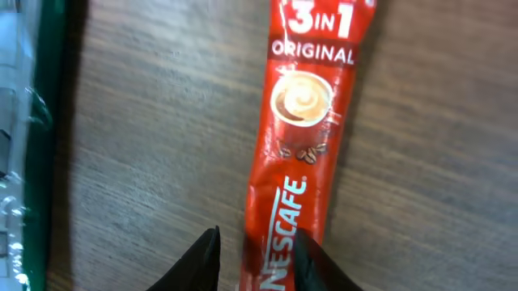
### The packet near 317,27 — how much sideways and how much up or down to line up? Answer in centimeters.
Approximately 1.7 centimetres to the right and 7.1 centimetres up.

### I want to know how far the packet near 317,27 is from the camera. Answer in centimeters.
Close to 7.3 centimetres.

